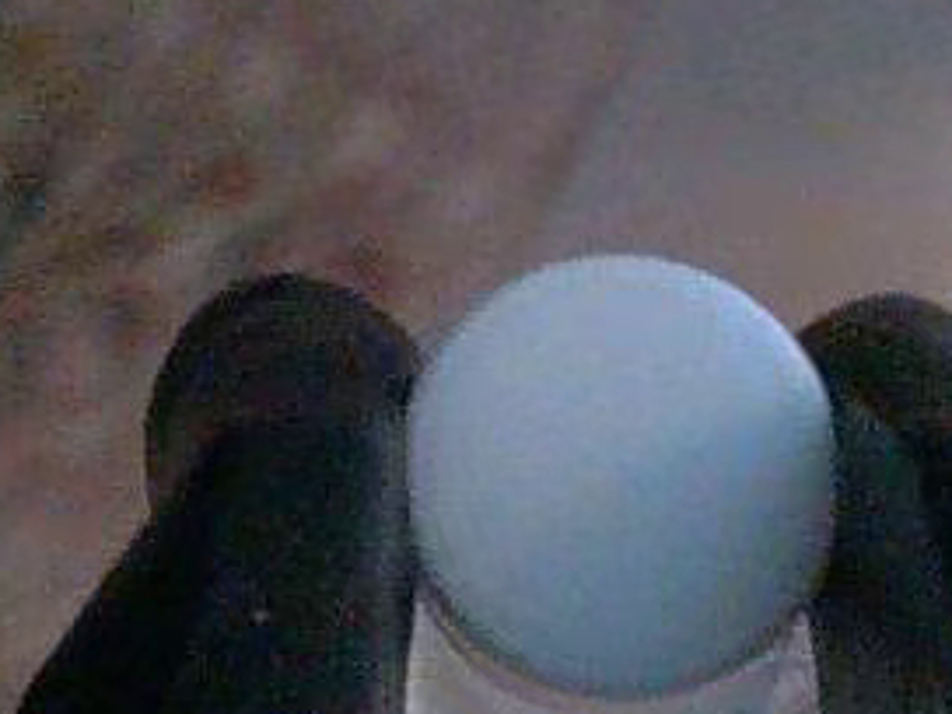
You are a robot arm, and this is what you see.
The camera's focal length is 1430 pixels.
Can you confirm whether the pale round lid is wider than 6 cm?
No
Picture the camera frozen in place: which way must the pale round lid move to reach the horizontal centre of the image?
Left
